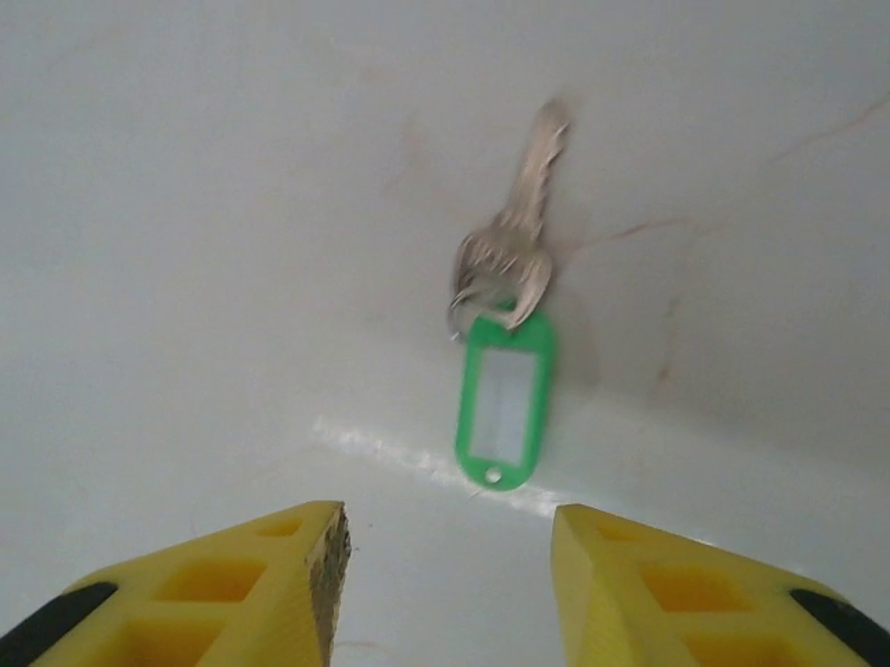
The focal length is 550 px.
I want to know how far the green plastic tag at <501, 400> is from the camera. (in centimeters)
Approx. 14.2 centimeters.

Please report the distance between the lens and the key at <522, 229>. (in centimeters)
Approx. 13.6 centimeters.

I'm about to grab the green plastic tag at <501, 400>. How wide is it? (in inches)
Approx. 0.9 inches.

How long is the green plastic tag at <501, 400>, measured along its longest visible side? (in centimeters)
Approx. 4.2 centimeters.

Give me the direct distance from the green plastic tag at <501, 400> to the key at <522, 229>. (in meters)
Approx. 0.044 meters.

